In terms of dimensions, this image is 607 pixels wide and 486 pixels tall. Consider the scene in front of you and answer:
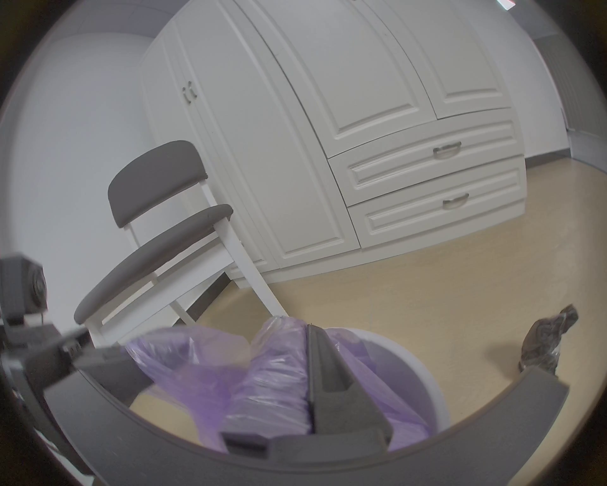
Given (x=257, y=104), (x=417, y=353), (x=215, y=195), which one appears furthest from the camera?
(x=215, y=195)

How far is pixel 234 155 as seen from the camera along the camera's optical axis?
59.1 centimetres

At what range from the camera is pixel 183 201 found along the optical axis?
77.6cm

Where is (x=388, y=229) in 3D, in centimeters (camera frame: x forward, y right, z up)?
(57.3, 32.1, 5.4)

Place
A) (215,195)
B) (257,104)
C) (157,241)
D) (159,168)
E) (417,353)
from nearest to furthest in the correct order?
(157,241) → (417,353) → (159,168) → (257,104) → (215,195)

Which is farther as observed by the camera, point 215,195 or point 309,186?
point 215,195

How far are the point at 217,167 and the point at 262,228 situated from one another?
344mm

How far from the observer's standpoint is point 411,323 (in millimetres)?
350

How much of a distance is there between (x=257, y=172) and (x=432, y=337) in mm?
763

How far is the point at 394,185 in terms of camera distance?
1.612ft

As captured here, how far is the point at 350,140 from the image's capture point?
0.468 meters

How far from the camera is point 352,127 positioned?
44.7 cm

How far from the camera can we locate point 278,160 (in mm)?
562

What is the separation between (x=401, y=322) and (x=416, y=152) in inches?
20.18

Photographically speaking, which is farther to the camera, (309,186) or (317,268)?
(317,268)

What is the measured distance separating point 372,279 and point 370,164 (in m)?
0.405

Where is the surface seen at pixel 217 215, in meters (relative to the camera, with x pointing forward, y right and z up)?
(0.225, -0.128, 0.042)

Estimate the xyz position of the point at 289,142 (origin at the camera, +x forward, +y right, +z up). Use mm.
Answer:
(521, -49, 355)

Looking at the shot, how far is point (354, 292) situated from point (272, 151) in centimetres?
59.6

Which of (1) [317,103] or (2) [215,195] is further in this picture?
(2) [215,195]

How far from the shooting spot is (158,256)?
185 mm

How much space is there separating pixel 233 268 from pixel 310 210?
0.603 metres

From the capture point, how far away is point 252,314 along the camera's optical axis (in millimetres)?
711
